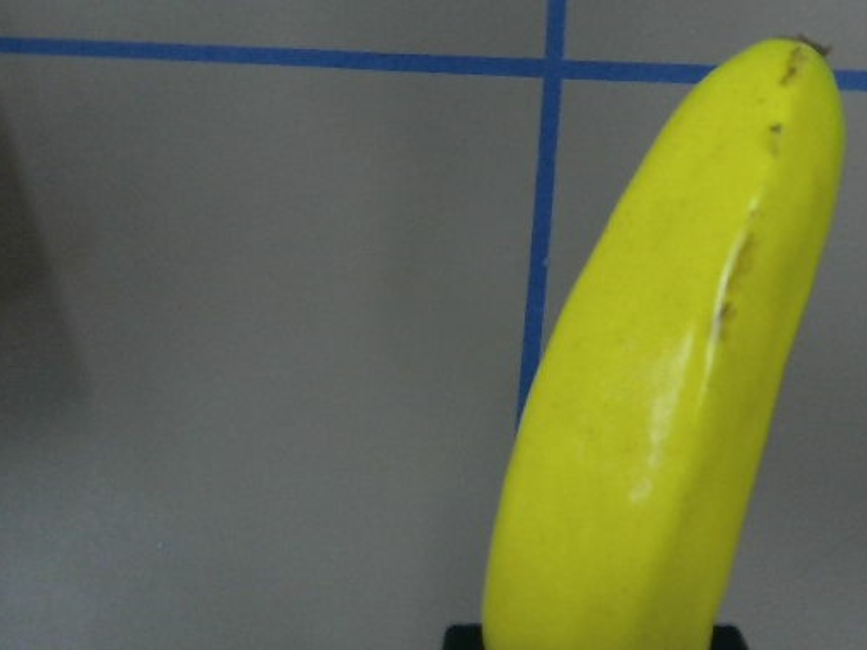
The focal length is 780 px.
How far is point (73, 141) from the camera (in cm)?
48.3
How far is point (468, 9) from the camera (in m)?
0.42
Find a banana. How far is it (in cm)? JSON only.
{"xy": [646, 420], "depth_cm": 11.6}
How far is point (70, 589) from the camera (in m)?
0.49
